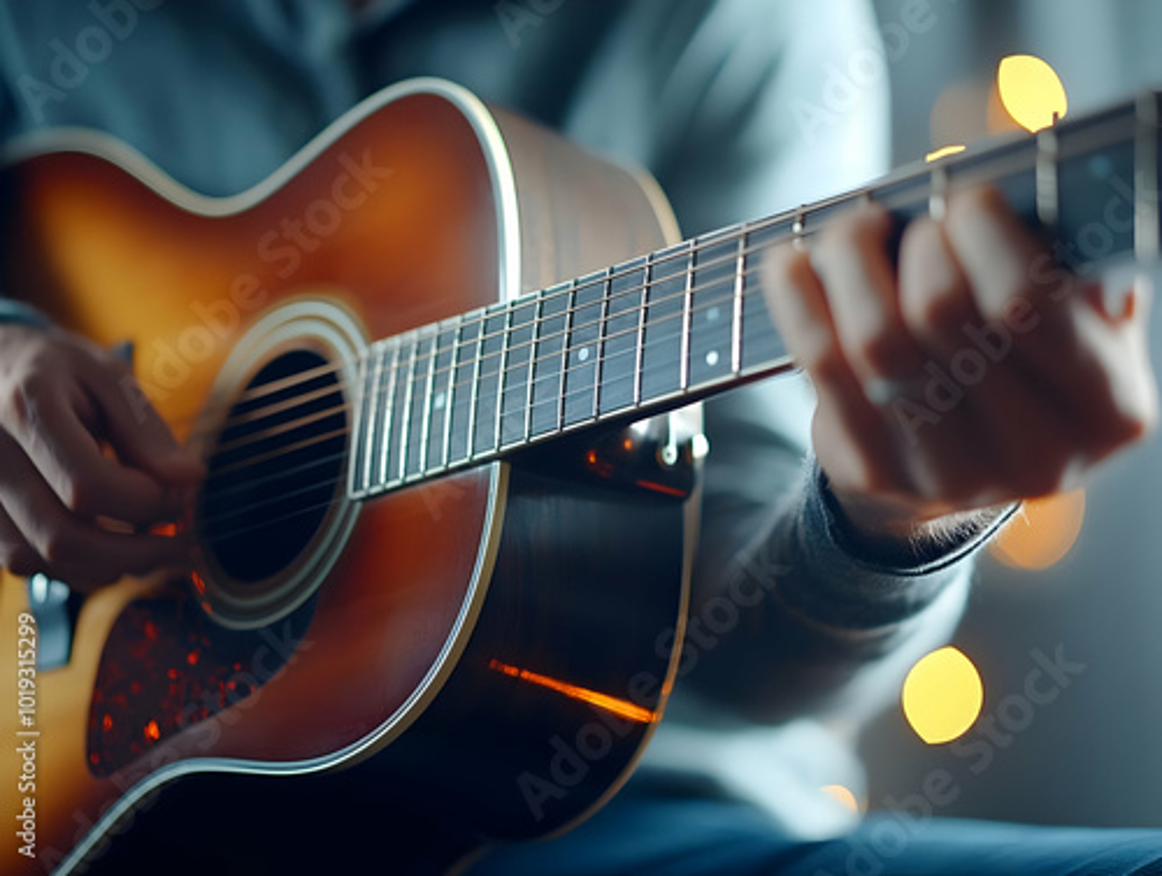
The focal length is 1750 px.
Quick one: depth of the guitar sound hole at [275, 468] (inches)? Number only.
27.9
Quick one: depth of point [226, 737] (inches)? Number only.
26.3
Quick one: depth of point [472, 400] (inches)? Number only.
24.3
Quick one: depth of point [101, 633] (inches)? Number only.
29.0
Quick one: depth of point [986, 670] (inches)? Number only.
26.7
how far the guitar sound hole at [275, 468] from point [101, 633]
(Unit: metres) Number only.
0.108
